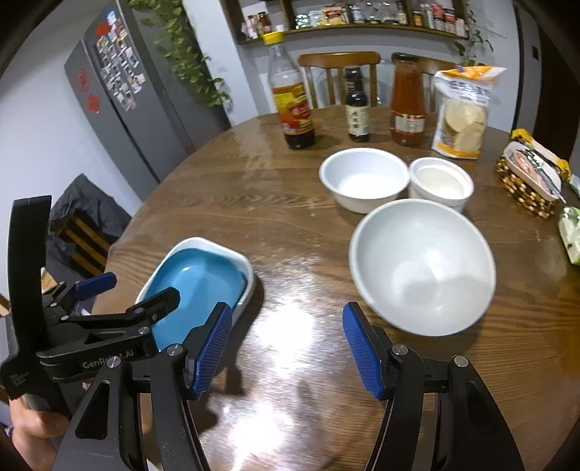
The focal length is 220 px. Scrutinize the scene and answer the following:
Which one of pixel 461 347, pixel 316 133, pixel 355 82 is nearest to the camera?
pixel 461 347

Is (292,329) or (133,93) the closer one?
(292,329)

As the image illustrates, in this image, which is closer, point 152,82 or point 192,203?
point 192,203

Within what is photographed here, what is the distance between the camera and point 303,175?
36.4cm

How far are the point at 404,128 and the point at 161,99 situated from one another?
1146 mm

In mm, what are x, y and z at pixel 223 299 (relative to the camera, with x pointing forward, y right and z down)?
(237, -72, 57)

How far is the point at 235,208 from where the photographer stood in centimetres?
35.2

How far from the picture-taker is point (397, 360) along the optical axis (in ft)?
0.229

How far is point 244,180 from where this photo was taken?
39.5 cm

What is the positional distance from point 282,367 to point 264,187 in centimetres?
28.3

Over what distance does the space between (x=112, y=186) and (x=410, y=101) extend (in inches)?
78.89

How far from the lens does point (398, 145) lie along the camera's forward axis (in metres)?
0.369

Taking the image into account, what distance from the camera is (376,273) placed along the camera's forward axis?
0.207 metres

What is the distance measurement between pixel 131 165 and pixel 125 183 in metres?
0.323

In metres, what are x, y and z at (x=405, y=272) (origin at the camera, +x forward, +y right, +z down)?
(0.218, 0.128, 0.026)

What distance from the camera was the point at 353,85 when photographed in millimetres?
309

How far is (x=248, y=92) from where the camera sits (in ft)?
3.696
